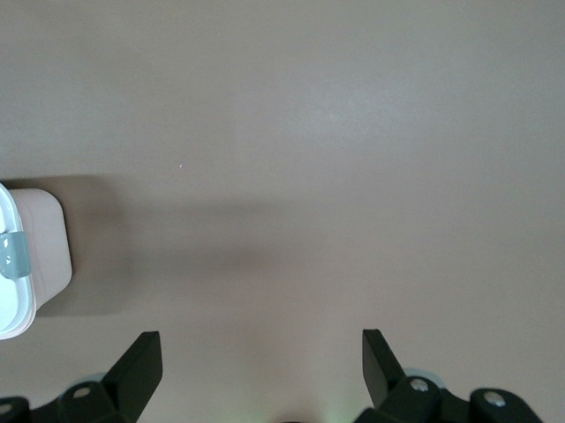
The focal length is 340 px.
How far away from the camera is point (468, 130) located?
1.873ft

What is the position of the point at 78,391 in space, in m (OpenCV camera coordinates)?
(-0.061, 0.053, 0.101)

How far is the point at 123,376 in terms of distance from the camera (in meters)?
0.115

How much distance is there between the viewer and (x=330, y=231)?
24.01 inches

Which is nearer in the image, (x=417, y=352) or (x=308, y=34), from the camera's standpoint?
(x=308, y=34)

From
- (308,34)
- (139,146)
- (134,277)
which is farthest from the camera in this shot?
(134,277)

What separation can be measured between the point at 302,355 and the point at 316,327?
65 mm

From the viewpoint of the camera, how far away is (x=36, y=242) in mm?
516

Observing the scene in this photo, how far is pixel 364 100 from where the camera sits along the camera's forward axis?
22.33 inches

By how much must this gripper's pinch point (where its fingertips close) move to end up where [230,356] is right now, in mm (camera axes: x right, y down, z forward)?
(-94, 220, 498)

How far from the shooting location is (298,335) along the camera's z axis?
0.649 m

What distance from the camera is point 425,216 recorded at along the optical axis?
600 millimetres

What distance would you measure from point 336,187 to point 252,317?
0.291m

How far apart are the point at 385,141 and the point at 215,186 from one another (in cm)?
30.2

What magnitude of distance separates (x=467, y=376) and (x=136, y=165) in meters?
0.736

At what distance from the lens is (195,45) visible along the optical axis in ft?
1.835

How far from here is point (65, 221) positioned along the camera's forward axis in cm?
62.0

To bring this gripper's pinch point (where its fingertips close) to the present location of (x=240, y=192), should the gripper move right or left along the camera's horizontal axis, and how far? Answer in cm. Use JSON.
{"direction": "left", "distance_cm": 6.7}

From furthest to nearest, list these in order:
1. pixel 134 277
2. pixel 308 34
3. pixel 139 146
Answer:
pixel 134 277 → pixel 139 146 → pixel 308 34

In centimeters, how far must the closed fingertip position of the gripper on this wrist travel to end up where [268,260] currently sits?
46.1

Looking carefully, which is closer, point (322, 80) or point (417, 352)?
point (322, 80)

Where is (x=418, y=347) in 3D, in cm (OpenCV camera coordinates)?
(25.4, 25.7, 64.7)

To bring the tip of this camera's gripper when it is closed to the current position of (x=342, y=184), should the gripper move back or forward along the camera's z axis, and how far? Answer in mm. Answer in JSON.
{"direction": "forward", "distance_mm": 430}

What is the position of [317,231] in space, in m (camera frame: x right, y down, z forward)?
(0.058, 0.033, 0.611)

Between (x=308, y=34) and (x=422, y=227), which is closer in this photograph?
(x=308, y=34)

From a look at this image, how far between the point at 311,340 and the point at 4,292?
500 mm

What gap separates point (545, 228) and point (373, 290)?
0.318m
